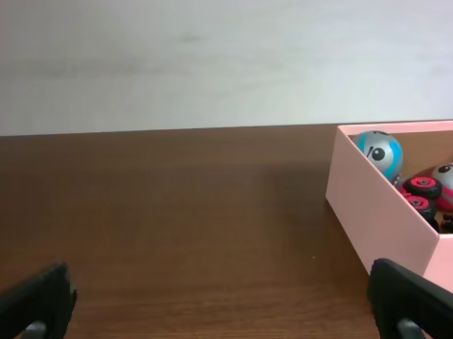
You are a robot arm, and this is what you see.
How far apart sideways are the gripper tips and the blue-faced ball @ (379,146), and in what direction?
Should be 6.3 inches right.
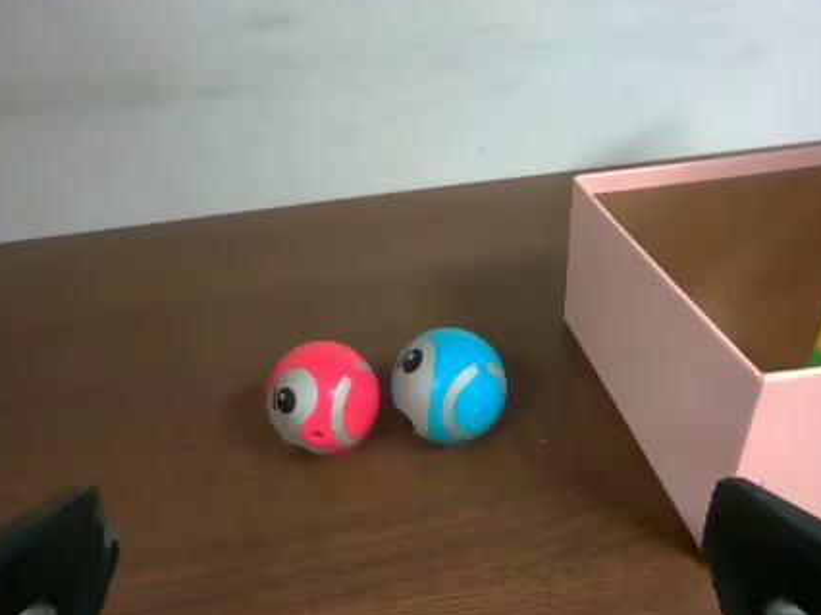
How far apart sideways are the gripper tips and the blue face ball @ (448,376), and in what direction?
Should be 0.6 inches right.
